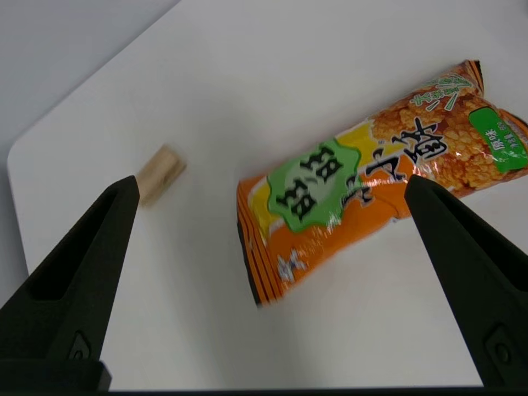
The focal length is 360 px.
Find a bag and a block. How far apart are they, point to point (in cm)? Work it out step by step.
Bag: pixel (388, 170), depth ~ 23.0 cm
Block: pixel (160, 172), depth ~ 35.0 cm
Gap in the image plane ~ 17.8 cm
Depth gap = 35.0 - 23.0 = 12.0 cm
Total distance = sqrt(gap in the image plane**2 + depth gap**2) = sqrt(17.8**2 + 12.0**2) = 21.5 cm
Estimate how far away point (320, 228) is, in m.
0.241
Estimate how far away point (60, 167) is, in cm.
43.9
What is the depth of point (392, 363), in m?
0.246
